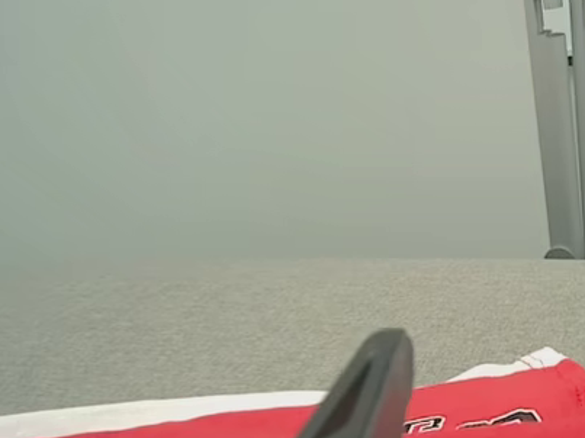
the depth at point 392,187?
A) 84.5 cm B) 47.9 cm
A

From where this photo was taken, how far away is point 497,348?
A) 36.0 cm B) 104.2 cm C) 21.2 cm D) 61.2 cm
A

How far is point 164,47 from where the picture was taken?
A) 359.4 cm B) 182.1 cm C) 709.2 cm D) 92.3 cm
D

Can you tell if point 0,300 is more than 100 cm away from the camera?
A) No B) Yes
A

